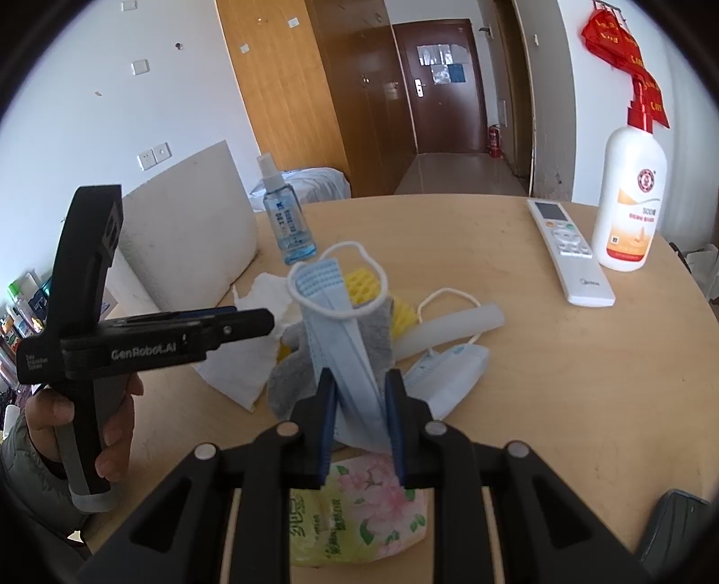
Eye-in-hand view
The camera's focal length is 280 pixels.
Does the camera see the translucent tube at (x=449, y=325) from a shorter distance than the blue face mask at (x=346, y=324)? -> No
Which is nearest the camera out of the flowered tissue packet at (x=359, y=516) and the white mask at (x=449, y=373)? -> The flowered tissue packet
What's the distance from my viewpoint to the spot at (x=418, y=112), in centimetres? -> 298.8 centimetres
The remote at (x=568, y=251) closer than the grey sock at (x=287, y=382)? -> No
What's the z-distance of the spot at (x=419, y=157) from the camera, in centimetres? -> 325.5 centimetres
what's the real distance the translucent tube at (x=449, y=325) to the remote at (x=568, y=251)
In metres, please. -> 0.143 metres
